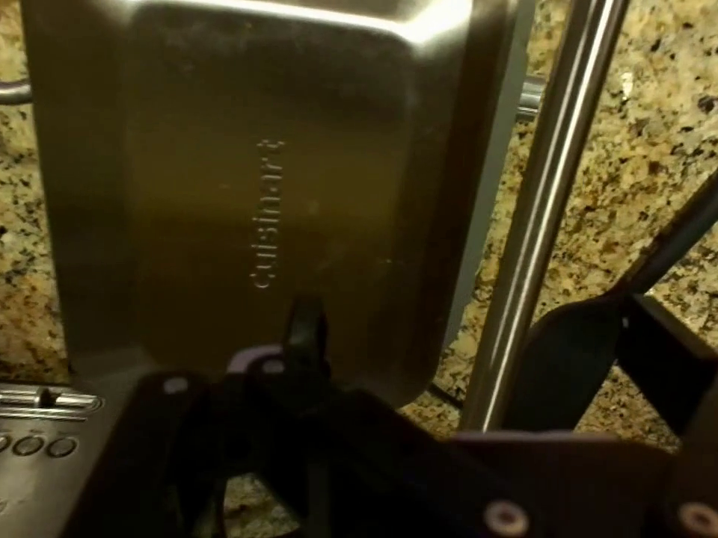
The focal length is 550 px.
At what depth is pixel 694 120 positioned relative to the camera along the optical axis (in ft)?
1.351

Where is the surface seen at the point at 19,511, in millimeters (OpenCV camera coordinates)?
(-223, 160, 365)

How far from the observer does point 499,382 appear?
25.7cm

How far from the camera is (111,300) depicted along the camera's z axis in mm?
297

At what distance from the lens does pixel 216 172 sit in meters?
0.259

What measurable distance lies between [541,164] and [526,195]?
1.4 cm

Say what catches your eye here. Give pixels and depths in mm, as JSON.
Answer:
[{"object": "bar", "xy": [543, 202], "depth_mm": 219}, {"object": "lid", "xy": [292, 202], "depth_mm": 268}]

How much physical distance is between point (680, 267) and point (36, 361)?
22.43 inches

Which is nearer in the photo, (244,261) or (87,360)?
(244,261)

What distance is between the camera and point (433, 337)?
0.333m

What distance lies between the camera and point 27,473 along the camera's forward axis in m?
0.391

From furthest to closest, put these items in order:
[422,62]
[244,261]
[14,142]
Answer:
[14,142]
[244,261]
[422,62]

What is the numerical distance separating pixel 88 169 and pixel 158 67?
0.064 metres

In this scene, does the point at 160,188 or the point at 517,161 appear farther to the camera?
the point at 517,161

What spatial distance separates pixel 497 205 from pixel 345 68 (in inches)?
9.36

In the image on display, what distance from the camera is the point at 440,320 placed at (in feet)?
1.081

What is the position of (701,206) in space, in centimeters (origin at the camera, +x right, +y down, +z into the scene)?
(27.2, -5.0, 43.0)

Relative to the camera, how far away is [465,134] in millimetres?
271
